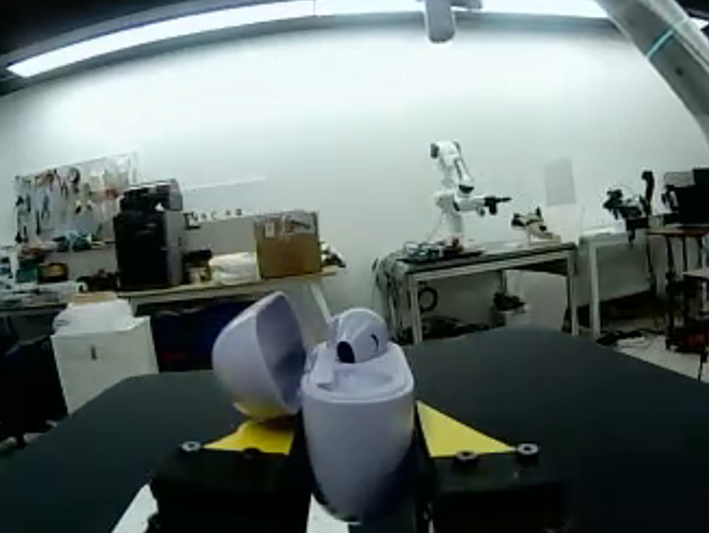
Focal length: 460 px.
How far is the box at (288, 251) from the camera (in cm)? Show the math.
Physical size ≈ 34.2 cm
Opposite edges: (284, 212), (291, 274)
Size in pixels = √((291 − 284)² + (274 − 212)²) = 62 px
Depth = focal length × physical size / size in pixels = 460 × 34.2 / 62 = 253.7 cm
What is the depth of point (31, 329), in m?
2.759
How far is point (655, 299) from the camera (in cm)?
316.4
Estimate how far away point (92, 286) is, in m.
2.753
